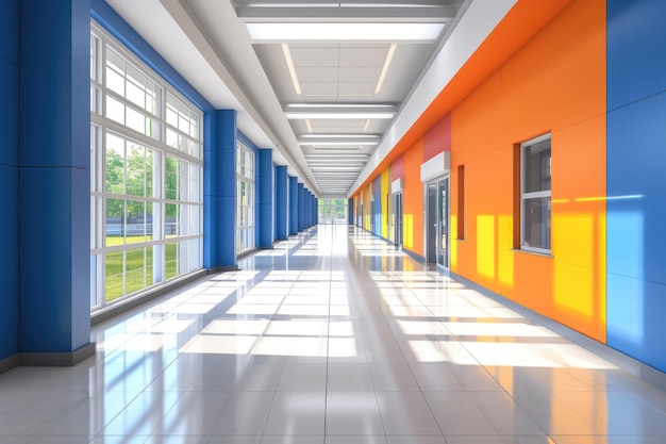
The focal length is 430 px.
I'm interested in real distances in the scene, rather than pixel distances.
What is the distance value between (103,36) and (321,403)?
20.2ft

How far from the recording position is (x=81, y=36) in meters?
4.80

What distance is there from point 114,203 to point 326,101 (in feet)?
27.0

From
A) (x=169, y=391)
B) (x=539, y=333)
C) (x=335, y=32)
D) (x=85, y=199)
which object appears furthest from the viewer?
(x=335, y=32)

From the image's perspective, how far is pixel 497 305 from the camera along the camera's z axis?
7895 mm

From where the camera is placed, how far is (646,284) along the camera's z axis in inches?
169

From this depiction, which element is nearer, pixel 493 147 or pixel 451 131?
pixel 493 147

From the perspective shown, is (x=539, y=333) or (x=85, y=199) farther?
(x=539, y=333)

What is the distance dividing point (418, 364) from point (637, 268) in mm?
2468

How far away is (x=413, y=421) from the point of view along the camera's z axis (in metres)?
3.40

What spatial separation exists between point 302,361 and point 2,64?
445cm

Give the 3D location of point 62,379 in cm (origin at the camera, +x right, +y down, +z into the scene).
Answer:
(-270, 157, 426)

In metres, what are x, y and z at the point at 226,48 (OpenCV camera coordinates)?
(-2.20, -3.57, 8.80)

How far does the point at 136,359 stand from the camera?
4840 millimetres

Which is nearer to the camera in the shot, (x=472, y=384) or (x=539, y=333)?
(x=472, y=384)

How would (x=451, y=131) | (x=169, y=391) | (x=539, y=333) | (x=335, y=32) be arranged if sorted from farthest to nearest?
(x=451, y=131), (x=335, y=32), (x=539, y=333), (x=169, y=391)

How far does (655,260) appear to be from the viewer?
4.15 meters

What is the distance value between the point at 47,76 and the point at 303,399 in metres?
4.32

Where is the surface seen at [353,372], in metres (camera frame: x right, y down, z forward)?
(0.22, 1.57, 4.47)

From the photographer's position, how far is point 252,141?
687 inches

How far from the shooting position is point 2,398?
381 centimetres

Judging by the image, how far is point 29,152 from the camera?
463 centimetres

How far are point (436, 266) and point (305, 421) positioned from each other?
35.5 feet
